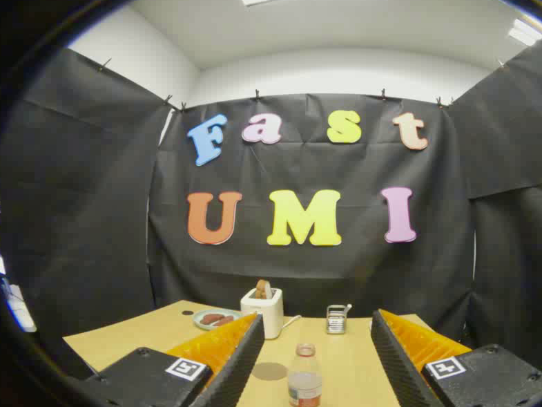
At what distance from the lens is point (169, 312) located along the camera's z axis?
0.858 m

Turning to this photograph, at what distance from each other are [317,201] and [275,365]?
0.815 m

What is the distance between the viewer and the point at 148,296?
44.64 inches

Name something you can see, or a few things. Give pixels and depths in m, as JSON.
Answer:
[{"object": "tabletop", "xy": [351, 388], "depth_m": 0.318}, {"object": "bottle", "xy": [305, 379], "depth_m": 0.254}]

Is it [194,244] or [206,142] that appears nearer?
[194,244]

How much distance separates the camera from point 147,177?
1346mm

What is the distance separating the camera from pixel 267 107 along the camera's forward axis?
135.0 centimetres

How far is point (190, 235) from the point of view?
3.920ft

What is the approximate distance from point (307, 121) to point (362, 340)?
1.245 metres

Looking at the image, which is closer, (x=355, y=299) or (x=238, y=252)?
(x=355, y=299)

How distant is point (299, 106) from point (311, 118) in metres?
0.145

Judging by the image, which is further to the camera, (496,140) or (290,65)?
(290,65)

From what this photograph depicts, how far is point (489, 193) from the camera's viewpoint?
67.3cm

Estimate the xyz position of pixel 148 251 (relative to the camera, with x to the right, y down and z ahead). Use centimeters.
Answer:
(-78.7, 30.8, 124.2)

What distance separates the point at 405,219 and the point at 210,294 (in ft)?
3.449

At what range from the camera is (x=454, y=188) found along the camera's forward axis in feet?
2.818

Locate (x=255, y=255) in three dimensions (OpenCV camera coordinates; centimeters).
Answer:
(-7.8, 27.8, 105.1)

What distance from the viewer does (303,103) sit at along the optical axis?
1.279m
